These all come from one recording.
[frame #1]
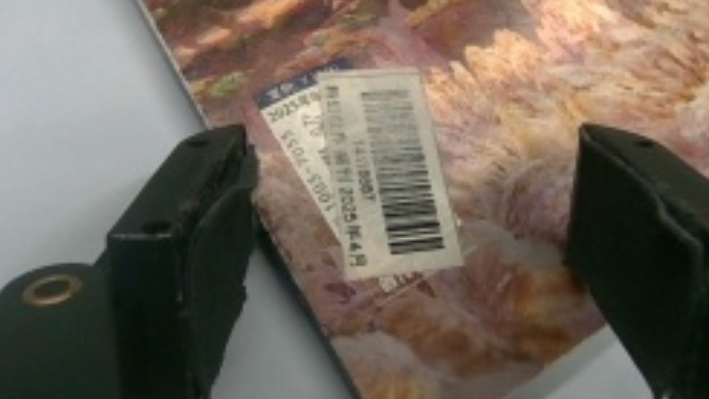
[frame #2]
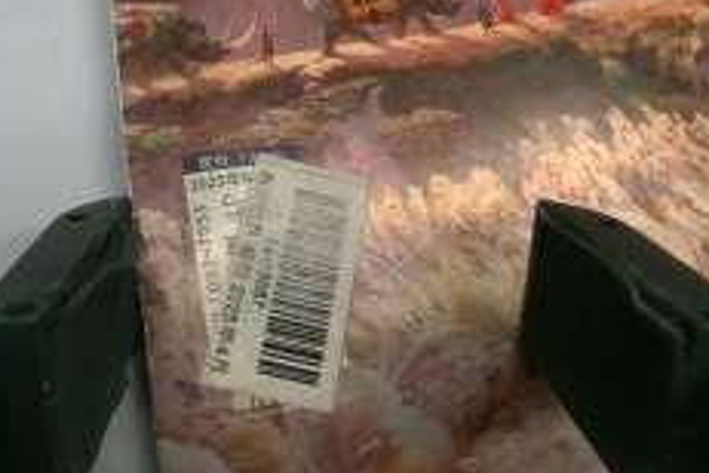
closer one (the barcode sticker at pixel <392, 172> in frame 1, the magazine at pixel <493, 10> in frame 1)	the barcode sticker
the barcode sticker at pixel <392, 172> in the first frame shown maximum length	3.5 cm
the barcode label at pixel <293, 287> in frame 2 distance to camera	9.8 cm
